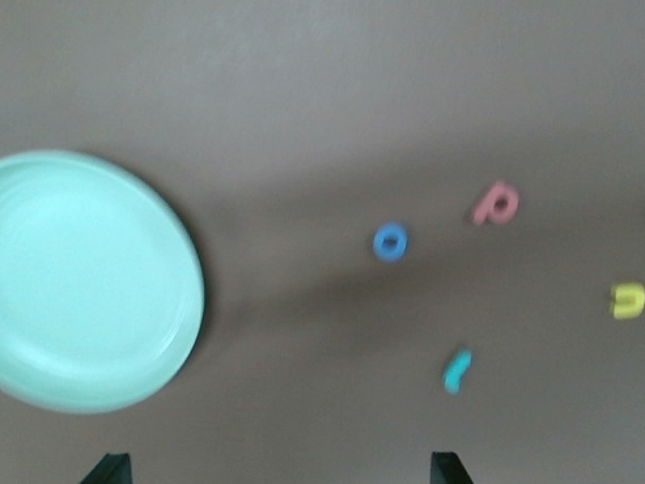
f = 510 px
Turned upside down by a half turn, would the image show the pink letter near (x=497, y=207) in its left half?

yes

Would a rule saying the gripper must be to the left of the pink letter, in the camera's view, be satisfied?

yes

